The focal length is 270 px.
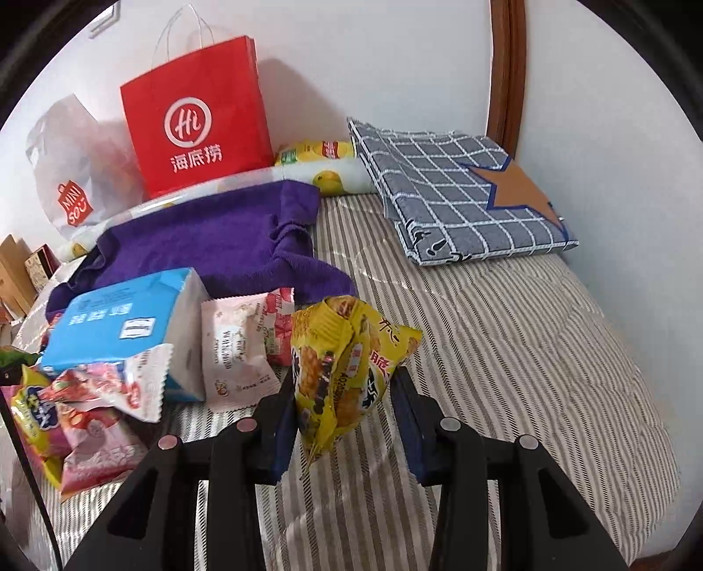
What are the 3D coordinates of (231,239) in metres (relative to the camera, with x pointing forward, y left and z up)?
(0.292, 0.136, 0.077)

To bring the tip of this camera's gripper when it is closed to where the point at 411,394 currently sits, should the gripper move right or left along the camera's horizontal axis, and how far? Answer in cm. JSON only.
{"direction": "right", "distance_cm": 2.2}

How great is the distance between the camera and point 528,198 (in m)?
0.29

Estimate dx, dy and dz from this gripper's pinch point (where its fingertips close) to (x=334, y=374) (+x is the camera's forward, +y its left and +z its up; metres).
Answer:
(-0.042, 0.005, 0.014)

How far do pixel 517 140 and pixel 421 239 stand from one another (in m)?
0.43

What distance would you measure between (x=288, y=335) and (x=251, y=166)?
31.5cm

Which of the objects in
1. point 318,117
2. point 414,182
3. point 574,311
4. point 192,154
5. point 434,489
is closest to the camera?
point 434,489

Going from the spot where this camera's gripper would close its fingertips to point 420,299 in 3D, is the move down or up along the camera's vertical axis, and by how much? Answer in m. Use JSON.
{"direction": "up", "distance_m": 0.041}

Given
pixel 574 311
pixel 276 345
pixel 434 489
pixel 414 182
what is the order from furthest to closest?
1. pixel 414 182
2. pixel 574 311
3. pixel 276 345
4. pixel 434 489

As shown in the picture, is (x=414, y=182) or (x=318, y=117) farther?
(x=318, y=117)

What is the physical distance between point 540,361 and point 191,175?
20.25 inches

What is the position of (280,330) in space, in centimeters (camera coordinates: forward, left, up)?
(18.2, 4.6, -1.8)

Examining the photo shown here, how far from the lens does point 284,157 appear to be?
390 mm

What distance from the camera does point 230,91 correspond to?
10.36 inches

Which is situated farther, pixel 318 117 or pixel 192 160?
pixel 318 117

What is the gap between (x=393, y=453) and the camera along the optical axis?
13.4 centimetres

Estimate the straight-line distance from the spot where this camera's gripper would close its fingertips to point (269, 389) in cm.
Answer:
5.9

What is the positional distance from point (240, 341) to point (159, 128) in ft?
1.31

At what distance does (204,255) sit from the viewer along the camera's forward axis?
273mm

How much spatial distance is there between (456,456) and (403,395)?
0.113 ft

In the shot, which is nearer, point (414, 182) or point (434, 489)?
point (434, 489)

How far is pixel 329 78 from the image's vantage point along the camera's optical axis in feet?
1.17

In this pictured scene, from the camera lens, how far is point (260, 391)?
155 mm

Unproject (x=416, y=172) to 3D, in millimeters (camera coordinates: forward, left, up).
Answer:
(318, -91, 174)

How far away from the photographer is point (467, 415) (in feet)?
0.48

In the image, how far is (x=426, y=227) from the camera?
9.45 inches

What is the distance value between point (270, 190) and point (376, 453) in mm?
334
